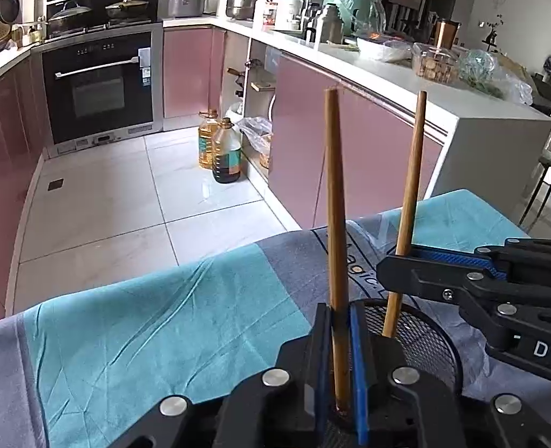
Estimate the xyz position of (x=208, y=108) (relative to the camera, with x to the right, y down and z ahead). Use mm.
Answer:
(-508, -822, 2269)

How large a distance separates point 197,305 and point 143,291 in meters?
0.053

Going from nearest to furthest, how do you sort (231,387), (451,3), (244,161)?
(231,387) → (244,161) → (451,3)

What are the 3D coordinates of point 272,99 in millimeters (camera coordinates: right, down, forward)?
(-28, -595, 1527)

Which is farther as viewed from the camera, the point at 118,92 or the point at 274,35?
the point at 118,92

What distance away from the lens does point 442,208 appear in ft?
1.422

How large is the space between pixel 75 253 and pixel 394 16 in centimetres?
352.9

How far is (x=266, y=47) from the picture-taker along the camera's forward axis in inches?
54.13

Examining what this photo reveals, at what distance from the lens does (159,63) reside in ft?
6.213

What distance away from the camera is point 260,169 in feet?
5.352

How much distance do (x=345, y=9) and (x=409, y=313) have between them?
1.523 meters

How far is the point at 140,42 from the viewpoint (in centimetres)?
174.5

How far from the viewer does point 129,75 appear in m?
1.853

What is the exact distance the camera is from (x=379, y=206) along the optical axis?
0.841 meters

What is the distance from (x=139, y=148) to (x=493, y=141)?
6.542ft

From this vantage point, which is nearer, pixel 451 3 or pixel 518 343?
pixel 518 343

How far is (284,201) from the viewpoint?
1.427 metres

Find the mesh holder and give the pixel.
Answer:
(416, 338)
